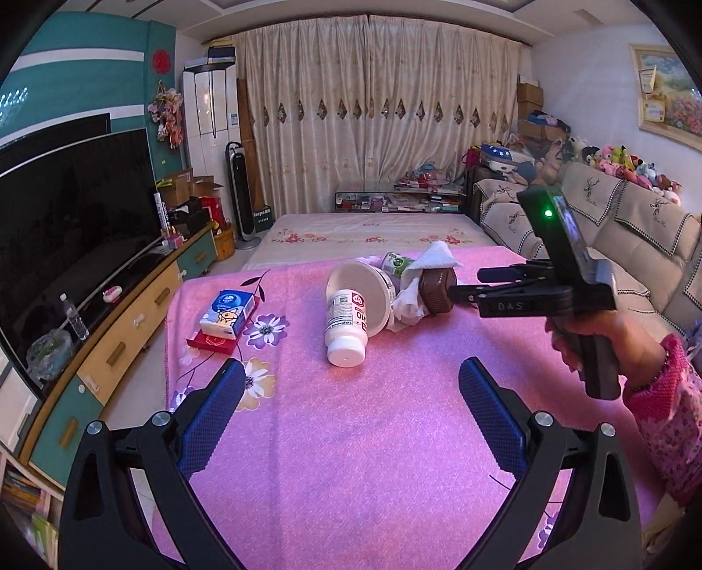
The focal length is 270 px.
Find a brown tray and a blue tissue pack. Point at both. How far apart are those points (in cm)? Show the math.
Brown tray: pixel (437, 290), depth ≈ 31.3 cm
Blue tissue pack: pixel (228, 314), depth ≈ 32.2 cm
Gap across the image ≈ 26.2 cm
Depth gap = 32.2 − 31.3 = 0.9 cm
Distance = √(gap across the image² + depth gap²) = √(26.2² + 0.9²) = 26.2 cm
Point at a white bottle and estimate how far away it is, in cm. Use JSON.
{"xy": [346, 327], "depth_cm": 27.7}
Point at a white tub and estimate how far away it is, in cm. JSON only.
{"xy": [364, 294], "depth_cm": 31.3}
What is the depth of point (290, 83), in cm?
204.3
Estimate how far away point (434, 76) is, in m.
1.948
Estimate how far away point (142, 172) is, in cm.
129.3
